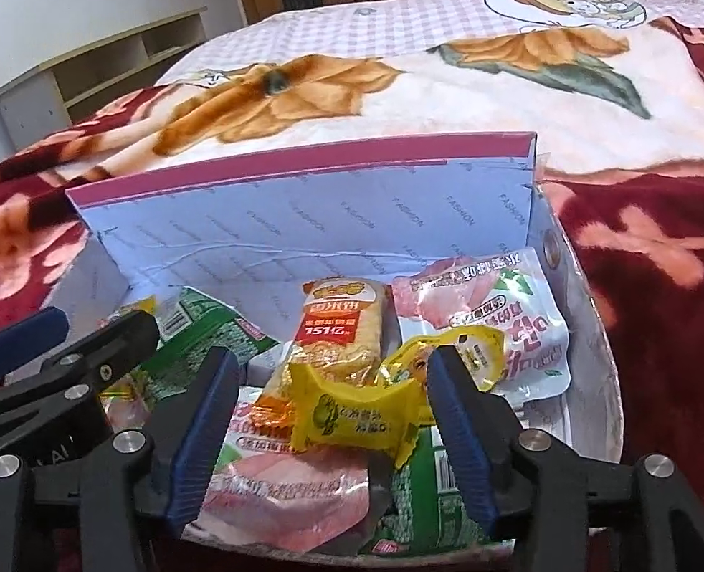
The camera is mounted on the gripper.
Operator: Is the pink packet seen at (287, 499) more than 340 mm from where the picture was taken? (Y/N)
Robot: N
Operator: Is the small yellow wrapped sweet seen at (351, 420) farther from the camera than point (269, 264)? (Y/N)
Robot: N
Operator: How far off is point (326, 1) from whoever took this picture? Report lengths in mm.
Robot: around 2769 mm
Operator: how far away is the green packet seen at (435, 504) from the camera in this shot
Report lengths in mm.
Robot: around 133 mm
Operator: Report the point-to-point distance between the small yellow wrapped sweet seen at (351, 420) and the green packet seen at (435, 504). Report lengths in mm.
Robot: around 42 mm
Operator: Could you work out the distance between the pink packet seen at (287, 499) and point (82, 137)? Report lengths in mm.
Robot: around 529 mm
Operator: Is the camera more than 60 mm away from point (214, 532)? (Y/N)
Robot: Y
